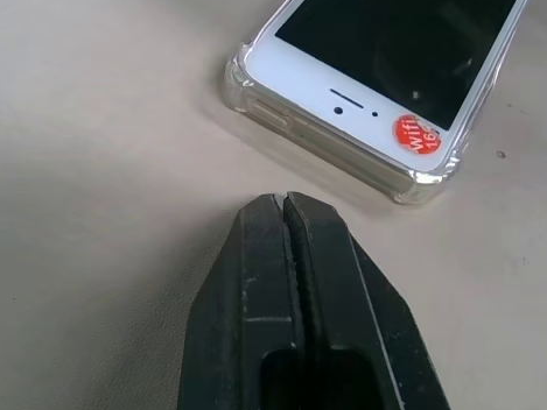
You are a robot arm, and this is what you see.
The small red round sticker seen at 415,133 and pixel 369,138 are 12 mm apart.
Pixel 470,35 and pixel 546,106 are 30 mm apart.
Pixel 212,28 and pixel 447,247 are 86 mm apart.
